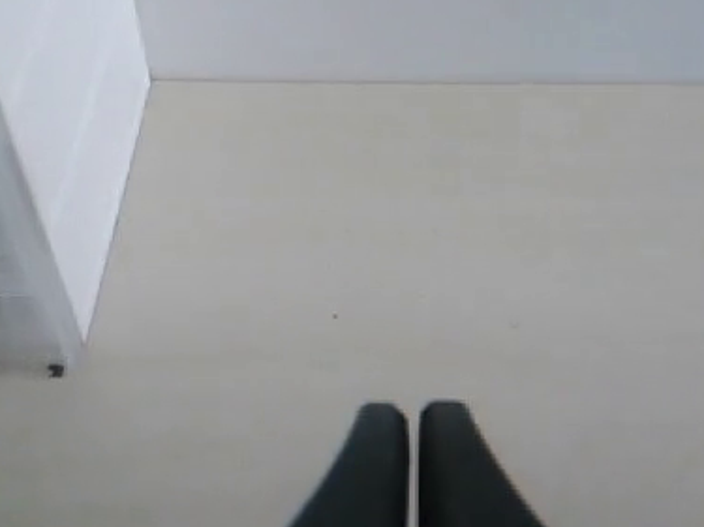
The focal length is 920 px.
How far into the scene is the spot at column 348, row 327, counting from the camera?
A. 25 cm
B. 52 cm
B
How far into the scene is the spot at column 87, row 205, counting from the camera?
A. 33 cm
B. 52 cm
B
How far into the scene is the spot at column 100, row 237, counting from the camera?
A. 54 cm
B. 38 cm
A
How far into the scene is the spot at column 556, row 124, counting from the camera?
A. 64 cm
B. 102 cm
A
